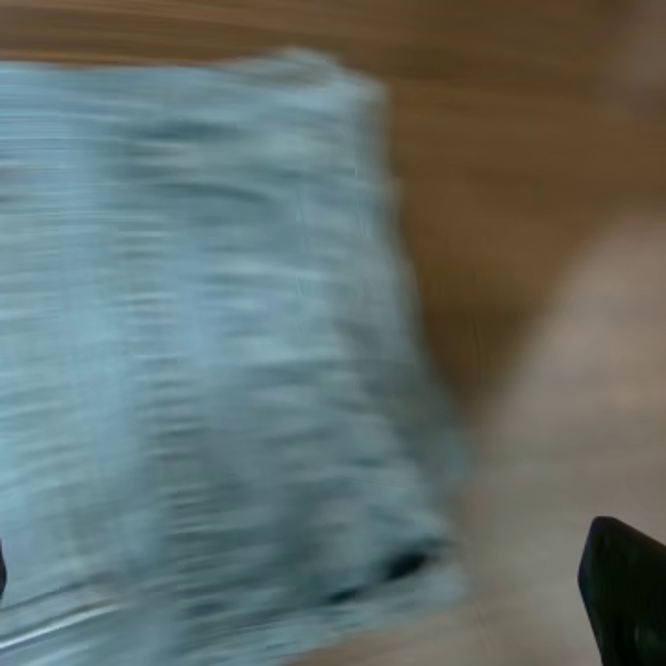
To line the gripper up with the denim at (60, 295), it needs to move 3.1 in left.
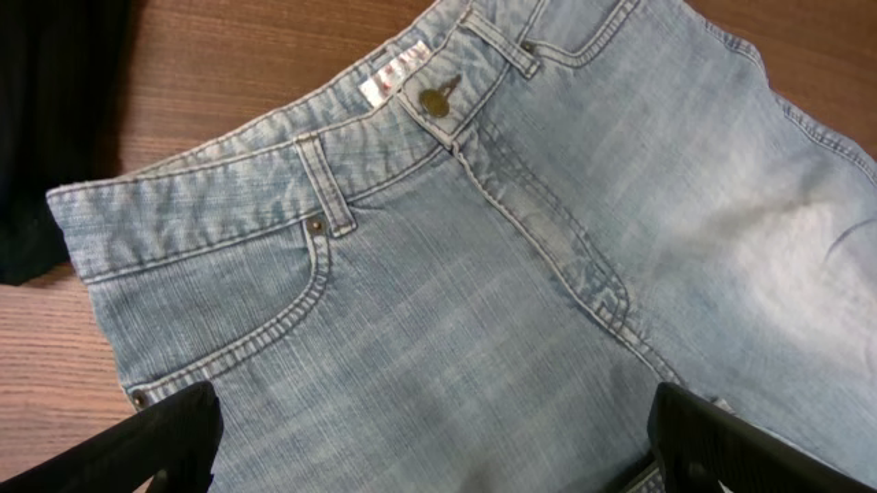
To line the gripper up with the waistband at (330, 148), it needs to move 2.2 in left.
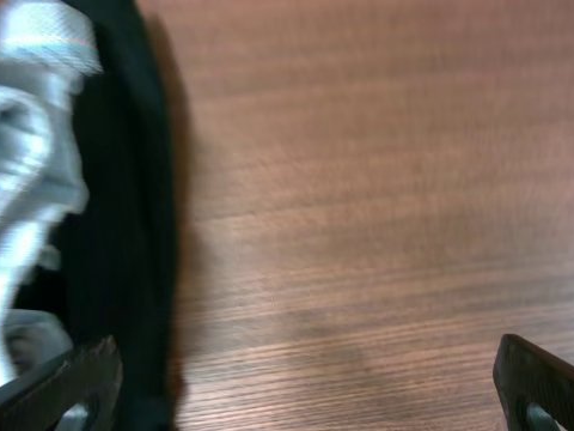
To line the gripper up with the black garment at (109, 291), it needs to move 3.4 in left.
